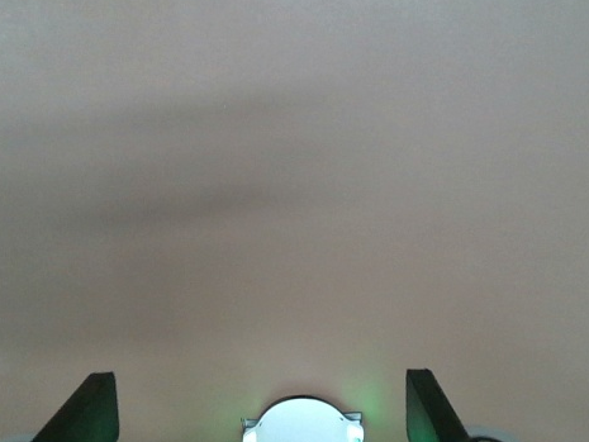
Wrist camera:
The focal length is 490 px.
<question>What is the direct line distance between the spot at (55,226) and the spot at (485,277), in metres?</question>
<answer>Estimated: 0.597m.</answer>
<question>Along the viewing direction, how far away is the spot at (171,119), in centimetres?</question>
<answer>60.7cm, roughly.</answer>
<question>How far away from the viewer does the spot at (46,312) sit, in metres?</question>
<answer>Around 0.717m.</answer>
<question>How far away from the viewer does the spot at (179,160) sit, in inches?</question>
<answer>It's 24.7in away.</answer>
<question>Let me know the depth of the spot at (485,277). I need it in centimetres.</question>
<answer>68.5cm, roughly.</answer>
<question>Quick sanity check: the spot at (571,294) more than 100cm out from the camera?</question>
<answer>no</answer>
